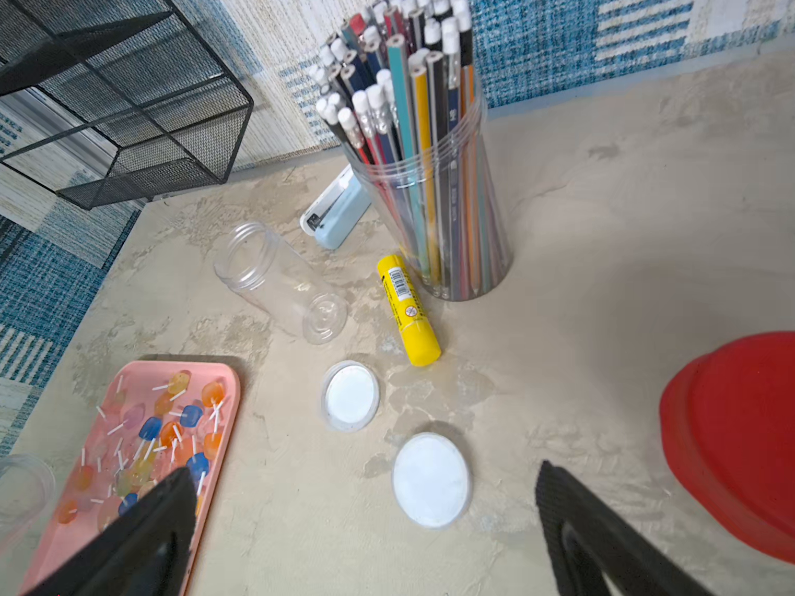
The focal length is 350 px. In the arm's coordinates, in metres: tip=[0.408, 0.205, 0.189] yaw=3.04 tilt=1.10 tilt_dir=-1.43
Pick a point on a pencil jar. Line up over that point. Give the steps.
Pencil jar: at (432, 194)
Spot straight below the gripper: (486, 522)
Gap right in the image ≈ 0.016 m, after correcting for the viewing angle (in raw pixels, the point is left of the landing spot)
Gap up in the image ≈ 0.148 m
Image right, in the arm's axes = (cos(yaw), sin(yaw)) = (cos(3.04), sin(3.04)) = (-0.995, 0.101)
Image up, in the arm's axes = (-sin(yaw), cos(yaw)) = (-0.101, -0.995)
Move = gap right × image right + gap up × image up = 0.016 × (-0.995, 0.101) + 0.148 × (-0.101, -0.995) = (-0.031, -0.146) m
Goal = tip + move = (0.408, 0.205) + (-0.031, -0.146) = (0.377, 0.059) m
Distance to move = √((-0.031)² + (-0.146)²) = 0.149 m
Lined up to begin with (within 0.02 m)? 0.149 ≥ 0.02, so no
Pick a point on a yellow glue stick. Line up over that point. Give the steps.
Yellow glue stick: at (411, 318)
Spot straight below the gripper: (486, 522)
Gap right in the image ≈ -0.031 m
Gap up in the image ≈ 0.130 m
Image right, in the arm's axes = (cos(yaw), sin(yaw)) = (cos(3.04), sin(3.04)) = (-0.995, 0.101)
Image up, in the arm's axes = (-sin(yaw), cos(yaw)) = (-0.101, -0.995)
Move = gap right × image right + gap up × image up = -0.031 × (-0.995, 0.101) + 0.130 × (-0.101, -0.995) = (0.018, -0.132) m
Goal = tip + move = (0.408, 0.205) + (0.018, -0.132) = (0.426, 0.073) m
Distance to move = √(0.018² + (-0.132)²) = 0.133 m
Lined up to begin with (within 0.02 m)? 0.133 ≥ 0.02, so no
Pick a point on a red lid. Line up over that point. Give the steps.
Red lid: at (766, 407)
Spot straight below the gripper: (486, 522)
Gap right in the image ≈ 0.117 m
Gap up in the image ≈ 0.027 m
Image right, in the arm's axes = (cos(yaw), sin(yaw)) = (cos(3.04), sin(3.04)) = (-0.995, 0.101)
Image up, in the arm's axes = (-sin(yaw), cos(yaw)) = (-0.101, -0.995)
Move = gap right × image right + gap up × image up = 0.117 × (-0.995, 0.101) + 0.027 × (-0.101, -0.995) = (-0.119, -0.015) m
Goal = tip + move = (0.408, 0.205) + (-0.119, -0.015) = (0.289, 0.190) m
Distance to move = √((-0.119)² + (-0.015)²) = 0.120 m
Lined up to begin with (within 0.02 m)? 0.120 ≥ 0.02, so no
